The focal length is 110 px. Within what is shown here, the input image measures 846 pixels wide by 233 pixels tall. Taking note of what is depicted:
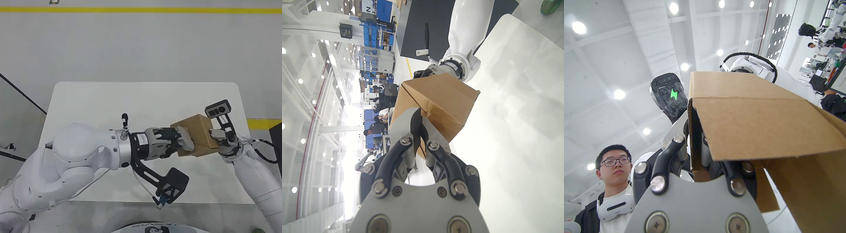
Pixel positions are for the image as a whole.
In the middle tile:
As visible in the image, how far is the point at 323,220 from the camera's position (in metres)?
3.992

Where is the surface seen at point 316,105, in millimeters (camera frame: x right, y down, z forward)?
(-4991, -626, 4825)

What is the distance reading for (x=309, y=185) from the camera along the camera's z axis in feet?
12.717

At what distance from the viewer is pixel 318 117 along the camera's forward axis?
4728 millimetres

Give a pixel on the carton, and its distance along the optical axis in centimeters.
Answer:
[441,99], 12.0 centimeters

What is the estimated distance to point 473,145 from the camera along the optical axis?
1.755 feet

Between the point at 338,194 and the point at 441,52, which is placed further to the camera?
the point at 338,194

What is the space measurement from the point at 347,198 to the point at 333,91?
5951 millimetres

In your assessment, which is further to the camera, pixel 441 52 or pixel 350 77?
pixel 350 77

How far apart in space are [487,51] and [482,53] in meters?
0.024

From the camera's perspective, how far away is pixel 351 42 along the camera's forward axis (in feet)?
17.946

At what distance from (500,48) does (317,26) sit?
7849 mm

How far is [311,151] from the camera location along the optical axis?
4.240m

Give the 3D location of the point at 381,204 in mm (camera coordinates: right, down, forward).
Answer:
(-19, 43, 50)

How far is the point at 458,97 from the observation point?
5.24 inches

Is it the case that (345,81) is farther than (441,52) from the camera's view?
Yes

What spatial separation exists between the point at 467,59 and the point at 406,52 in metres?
0.905

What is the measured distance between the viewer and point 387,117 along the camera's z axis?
3261 mm
